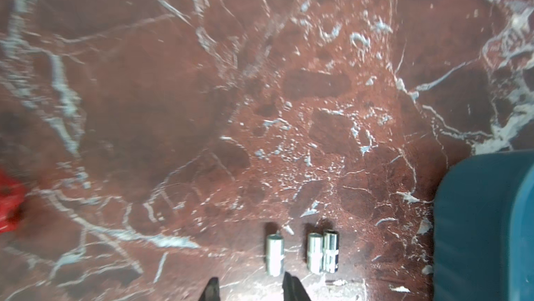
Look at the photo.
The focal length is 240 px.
Quick one: in the hand's frame, is the shallow teal-blue plastic storage box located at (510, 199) up or down from the tool line, and how far, in centimetres? Format: JSON Count up as positive.
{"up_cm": 1.4}
How far is the shallow teal-blue plastic storage box from me, looking through this camera, in centimetres? Format: JSON
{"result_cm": 12.0}
How far across, left or right, is the shallow teal-blue plastic storage box from the jaws, in centimetres? Format: JSON Positive means left.
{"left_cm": -13.2}
